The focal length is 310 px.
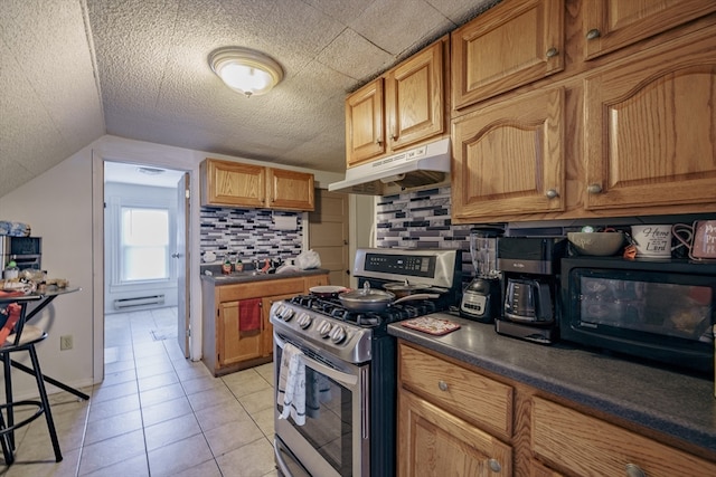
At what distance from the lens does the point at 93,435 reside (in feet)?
6.29

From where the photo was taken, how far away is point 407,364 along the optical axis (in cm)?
114

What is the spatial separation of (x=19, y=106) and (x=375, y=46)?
5.61ft

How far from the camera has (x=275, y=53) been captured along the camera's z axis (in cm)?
153

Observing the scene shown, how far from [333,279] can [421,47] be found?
10.2ft

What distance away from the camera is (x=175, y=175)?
176 inches

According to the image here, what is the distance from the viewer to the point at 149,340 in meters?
3.73

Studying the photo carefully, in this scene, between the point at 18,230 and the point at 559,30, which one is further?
the point at 18,230

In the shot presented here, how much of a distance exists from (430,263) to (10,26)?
6.12 ft

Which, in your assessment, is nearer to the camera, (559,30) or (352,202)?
(559,30)

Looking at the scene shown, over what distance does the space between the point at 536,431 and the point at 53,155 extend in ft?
10.5

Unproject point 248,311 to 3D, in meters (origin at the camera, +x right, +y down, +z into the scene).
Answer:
(-1.00, 0.67, 2.81)

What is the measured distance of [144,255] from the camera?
536cm

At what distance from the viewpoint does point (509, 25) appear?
1171 millimetres

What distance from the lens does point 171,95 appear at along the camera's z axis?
6.32 ft

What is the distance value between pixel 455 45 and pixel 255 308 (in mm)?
2533

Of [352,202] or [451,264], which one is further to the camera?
[352,202]

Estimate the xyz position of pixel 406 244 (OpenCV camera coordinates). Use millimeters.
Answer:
(312, 36, 1964)

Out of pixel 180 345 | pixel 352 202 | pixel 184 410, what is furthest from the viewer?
pixel 352 202

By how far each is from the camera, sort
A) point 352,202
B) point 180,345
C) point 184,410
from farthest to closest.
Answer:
point 352,202 → point 180,345 → point 184,410

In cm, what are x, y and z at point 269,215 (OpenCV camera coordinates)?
(-104, -27, 356)

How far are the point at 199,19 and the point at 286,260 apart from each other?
2.59 meters

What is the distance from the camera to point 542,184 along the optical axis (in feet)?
3.65
